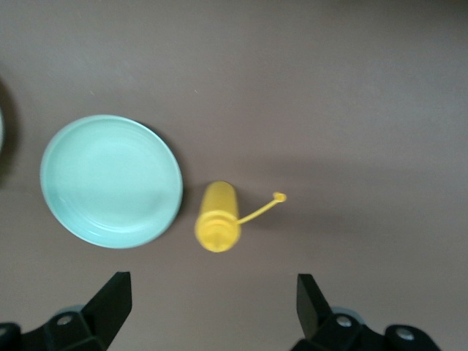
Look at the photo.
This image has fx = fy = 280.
How far ahead along the tool axis is the mint-green plate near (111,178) from the TCP?
Answer: 0.269 meters
To center the mint-green plate on the gripper's axis, what sideways and vertical motion is required?
Answer: left: 0.175 meters, up: 0.026 meters
